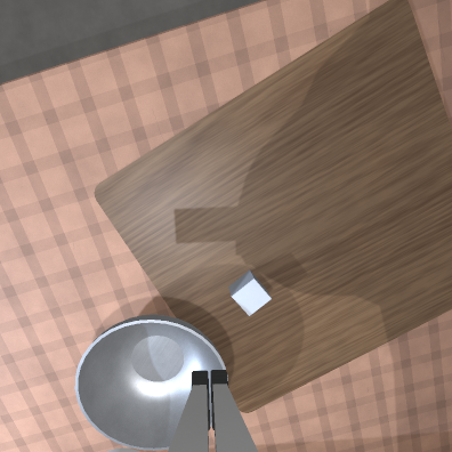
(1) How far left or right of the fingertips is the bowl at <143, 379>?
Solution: For the fingers to line up with the bowl, the hand should shift 73 millimeters to the left.
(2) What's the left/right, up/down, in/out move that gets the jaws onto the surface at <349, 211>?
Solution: The TCP reaches the surface at <349, 211> after a tool-frame translation of 151 millimeters to the right, 51 millimeters up and 224 millimeters forward.
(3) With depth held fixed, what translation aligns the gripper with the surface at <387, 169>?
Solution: To aim the arm at the surface at <387, 169>, jog it 185 millimeters to the right and 93 millimeters up.
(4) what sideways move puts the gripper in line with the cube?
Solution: In the left-right direction, the cube is displaced from the claw by 45 millimeters to the right.
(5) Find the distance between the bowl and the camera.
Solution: The bowl lies at roughly 415 millimeters from the camera.
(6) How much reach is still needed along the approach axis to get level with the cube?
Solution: The forward offset of the cube from the gripper's fingertips along the gripper's pointing direction is 191 millimeters.
